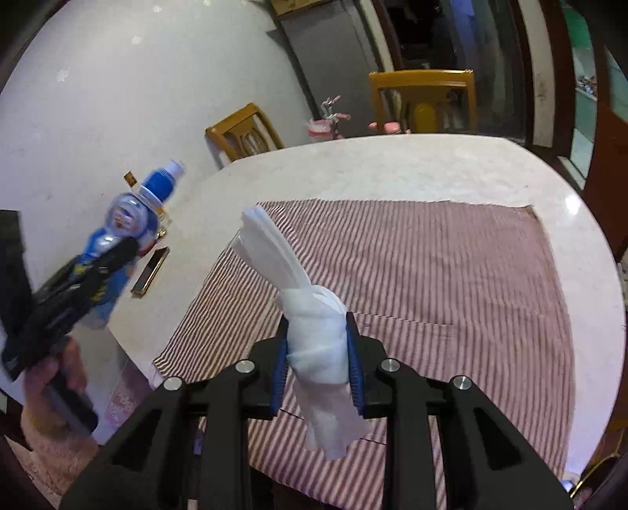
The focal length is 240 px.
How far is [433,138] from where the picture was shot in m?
0.577

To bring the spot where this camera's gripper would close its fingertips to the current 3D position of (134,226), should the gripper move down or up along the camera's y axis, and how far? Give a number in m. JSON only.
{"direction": "up", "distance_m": 0.064}

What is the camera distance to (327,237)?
1.371 ft

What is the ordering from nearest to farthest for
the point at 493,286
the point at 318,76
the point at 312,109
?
the point at 493,286, the point at 318,76, the point at 312,109

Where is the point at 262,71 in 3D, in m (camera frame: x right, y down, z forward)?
(-0.363, -1.228, 1.198)

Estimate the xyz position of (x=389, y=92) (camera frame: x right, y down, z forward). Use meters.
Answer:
(0.293, -0.678, 0.776)

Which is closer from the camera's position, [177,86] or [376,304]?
[376,304]

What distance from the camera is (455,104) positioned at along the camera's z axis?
2.050 feet

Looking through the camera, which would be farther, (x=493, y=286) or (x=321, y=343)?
(x=493, y=286)

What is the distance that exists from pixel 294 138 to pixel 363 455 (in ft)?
5.925

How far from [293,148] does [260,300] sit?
645 millimetres

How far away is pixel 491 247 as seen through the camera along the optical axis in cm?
29.1

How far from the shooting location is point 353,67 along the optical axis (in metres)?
1.321

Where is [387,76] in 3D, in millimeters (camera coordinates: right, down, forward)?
(261, -683, 682)

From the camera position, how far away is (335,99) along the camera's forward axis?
148.5cm

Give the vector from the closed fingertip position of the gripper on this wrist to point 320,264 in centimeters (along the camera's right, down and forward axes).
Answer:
(0.4, -2.7, 24.8)

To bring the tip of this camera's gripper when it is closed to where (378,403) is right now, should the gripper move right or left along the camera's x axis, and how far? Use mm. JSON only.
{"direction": "right", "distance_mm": 18}

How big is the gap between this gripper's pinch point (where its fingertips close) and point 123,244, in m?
0.172

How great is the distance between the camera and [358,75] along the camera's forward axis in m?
1.360

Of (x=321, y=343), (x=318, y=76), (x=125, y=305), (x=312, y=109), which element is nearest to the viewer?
(x=321, y=343)

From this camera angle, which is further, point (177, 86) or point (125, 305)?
point (177, 86)

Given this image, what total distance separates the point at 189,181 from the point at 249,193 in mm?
485

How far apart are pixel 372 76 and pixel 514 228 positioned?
30.50 inches

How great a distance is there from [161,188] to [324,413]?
196 mm

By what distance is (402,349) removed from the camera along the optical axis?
0.809 feet

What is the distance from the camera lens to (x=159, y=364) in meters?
0.333

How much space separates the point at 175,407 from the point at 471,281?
330 millimetres
